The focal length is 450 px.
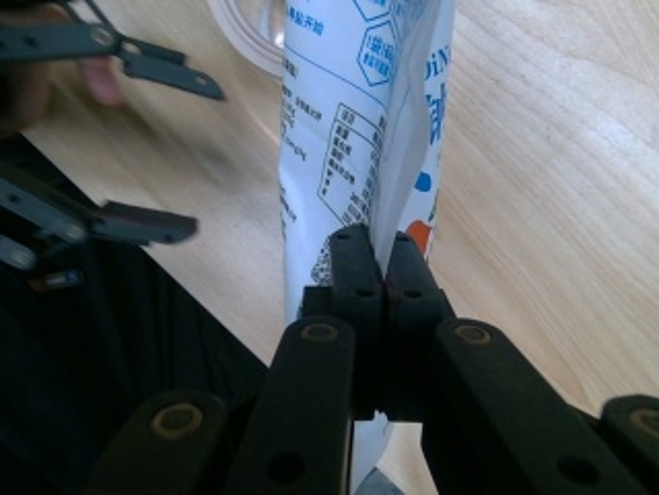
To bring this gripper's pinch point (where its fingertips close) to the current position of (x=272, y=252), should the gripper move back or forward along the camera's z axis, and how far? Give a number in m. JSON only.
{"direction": "forward", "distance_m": 0.159}

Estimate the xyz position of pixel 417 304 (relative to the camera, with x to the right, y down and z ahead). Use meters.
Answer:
(0.016, 0.010, 0.080)

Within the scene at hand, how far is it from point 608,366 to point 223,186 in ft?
0.85

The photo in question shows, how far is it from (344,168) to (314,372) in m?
0.08

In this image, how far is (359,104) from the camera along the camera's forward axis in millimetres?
123

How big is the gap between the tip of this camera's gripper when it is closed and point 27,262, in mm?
145

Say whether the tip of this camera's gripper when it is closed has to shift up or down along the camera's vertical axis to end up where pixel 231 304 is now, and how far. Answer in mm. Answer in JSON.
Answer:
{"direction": "down", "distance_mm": 29}

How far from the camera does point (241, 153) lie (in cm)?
25.9

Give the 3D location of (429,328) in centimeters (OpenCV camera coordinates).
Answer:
(1.8, 1.5, 8.0)

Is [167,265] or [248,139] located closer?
[248,139]

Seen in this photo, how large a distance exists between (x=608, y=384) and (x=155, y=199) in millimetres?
302

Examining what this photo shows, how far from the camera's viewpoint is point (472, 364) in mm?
66

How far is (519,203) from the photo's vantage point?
0.26 meters

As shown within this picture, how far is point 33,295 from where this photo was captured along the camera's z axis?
0.999 feet

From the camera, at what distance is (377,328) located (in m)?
0.08

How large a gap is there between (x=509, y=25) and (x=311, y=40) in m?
0.17

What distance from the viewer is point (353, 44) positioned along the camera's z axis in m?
0.12

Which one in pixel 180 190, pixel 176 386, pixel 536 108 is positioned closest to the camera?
pixel 536 108

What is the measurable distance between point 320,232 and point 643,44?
214mm

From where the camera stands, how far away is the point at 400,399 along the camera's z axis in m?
0.08

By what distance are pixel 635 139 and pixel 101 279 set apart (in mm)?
349

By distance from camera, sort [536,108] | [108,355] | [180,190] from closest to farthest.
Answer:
1. [536,108]
2. [180,190]
3. [108,355]

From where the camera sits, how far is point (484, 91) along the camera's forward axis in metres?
0.24

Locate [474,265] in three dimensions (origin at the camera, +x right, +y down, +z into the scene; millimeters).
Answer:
(86, 10, 266)

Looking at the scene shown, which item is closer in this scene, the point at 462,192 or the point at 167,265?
the point at 462,192

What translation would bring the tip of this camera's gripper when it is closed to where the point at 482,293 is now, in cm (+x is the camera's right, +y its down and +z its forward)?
(8.3, 2.1, 15.7)

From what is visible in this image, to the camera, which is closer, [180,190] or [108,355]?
[180,190]
